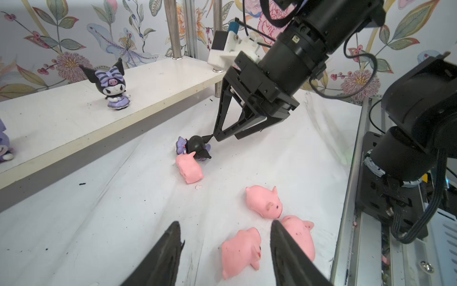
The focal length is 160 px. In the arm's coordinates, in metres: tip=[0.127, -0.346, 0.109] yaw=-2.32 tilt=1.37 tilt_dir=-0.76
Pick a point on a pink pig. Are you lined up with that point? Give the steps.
Pink pig: pixel (241, 252)
Going straight down, the gripper lands at: (220, 277)
Error right in the image ≈ 0.019 m
Error up in the image ≈ 0.015 m
Image right, in the arm's axes = (cos(yaw), sin(yaw)) = (cos(-2.32), sin(-2.32)) = (-0.681, -0.732)
Image up, in the arm's axes = (-sin(yaw), cos(yaw)) = (0.732, -0.681)
Move = error right × image right + error up × image up = 0.019 × (-0.681, -0.732) + 0.015 × (0.732, -0.681) = (-0.002, -0.024) m
Goal = tip + move = (0.127, -0.346) + (-0.002, -0.024) = (0.125, -0.370) m
Distance to move = √((-0.002)² + (-0.024)²) = 0.024 m
Lined up (within 0.02 m)? 0.024 ≥ 0.02, so no
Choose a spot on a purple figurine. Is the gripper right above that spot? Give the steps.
Purple figurine: pixel (108, 80)
Going straight down, the gripper lands at: (220, 277)
Error right in the image ≈ -0.165 m
Error up in the image ≈ 0.185 m
Image right, in the arm's axes = (cos(yaw), sin(yaw)) = (cos(-2.32), sin(-2.32)) = (-0.681, -0.732)
Image up, in the arm's axes = (-sin(yaw), cos(yaw)) = (0.732, -0.681)
Move = error right × image right + error up × image up = -0.165 × (-0.681, -0.732) + 0.185 × (0.732, -0.681) = (0.248, -0.005) m
Goal = tip + move = (0.127, -0.346) + (0.248, -0.005) = (0.375, -0.351) m
Distance to move = √(0.248² + (-0.005)²) = 0.248 m
Lined up (within 0.02 m)? 0.248 ≥ 0.02, so no
